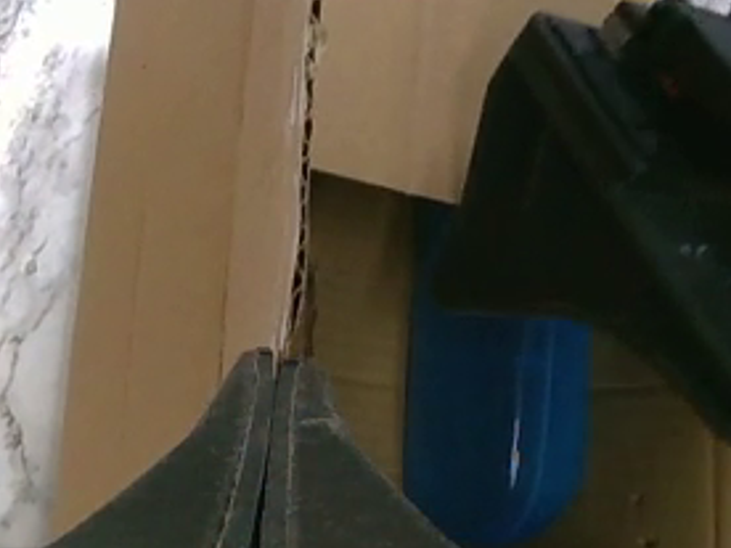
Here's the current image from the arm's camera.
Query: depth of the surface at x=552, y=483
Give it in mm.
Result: In this image, the depth of the surface at x=552, y=483 is roughly 330 mm.
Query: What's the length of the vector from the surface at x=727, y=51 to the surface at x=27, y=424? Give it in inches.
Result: A string stretched from the surface at x=727, y=51 to the surface at x=27, y=424 would measure 9.3 in.
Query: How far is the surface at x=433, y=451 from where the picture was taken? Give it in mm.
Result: The estimated depth of the surface at x=433, y=451 from the camera is 347 mm.
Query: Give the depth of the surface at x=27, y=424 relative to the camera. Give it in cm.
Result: The surface at x=27, y=424 lies at roughly 32.8 cm from the camera.
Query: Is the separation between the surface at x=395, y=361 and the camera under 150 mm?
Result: no
